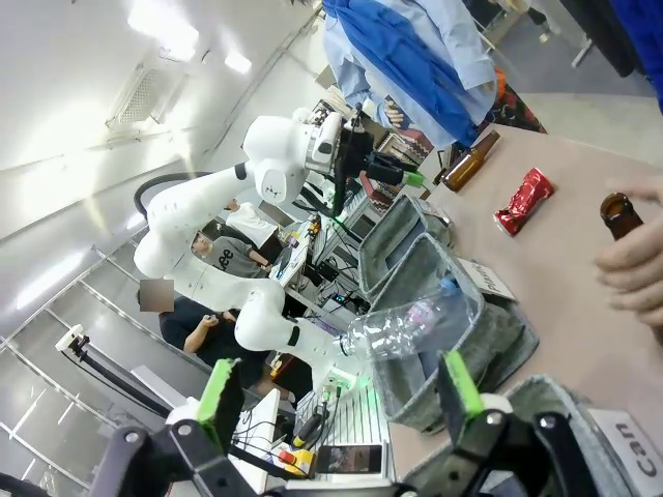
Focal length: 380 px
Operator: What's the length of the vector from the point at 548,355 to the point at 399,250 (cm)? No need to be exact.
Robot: Taking depth into account, the point at 548,355 and the point at 399,250 are 64 cm apart.
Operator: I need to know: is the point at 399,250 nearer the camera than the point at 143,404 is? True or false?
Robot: false
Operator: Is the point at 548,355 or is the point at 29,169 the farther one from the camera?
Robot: Checking the point at 548,355 against the point at 29,169, the farther from the camera turns out to be the point at 29,169.
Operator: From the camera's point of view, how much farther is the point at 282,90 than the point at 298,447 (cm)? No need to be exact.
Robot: The distance from the camera to the point at 282,90 minus the distance to the point at 298,447 comes out to 370 cm.
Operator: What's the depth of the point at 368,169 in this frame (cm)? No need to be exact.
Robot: The depth at the point at 368,169 is 66 cm.
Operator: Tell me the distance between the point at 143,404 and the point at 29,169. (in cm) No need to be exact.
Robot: The actual distance between the point at 143,404 and the point at 29,169 is close to 244 cm.
